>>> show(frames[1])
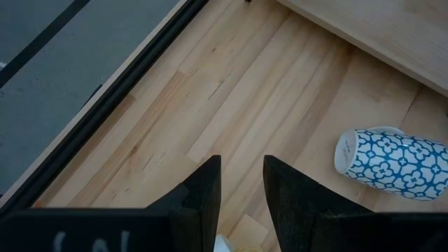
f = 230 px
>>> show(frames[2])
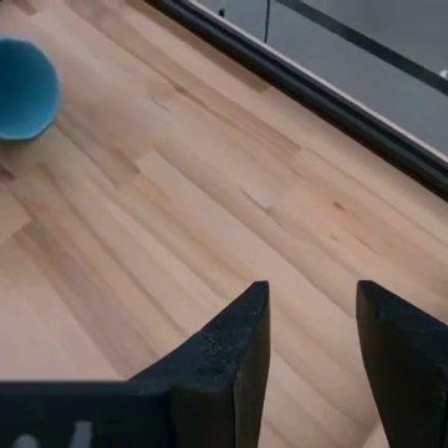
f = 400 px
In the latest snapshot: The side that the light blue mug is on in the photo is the left.
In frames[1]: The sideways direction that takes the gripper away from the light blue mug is left.
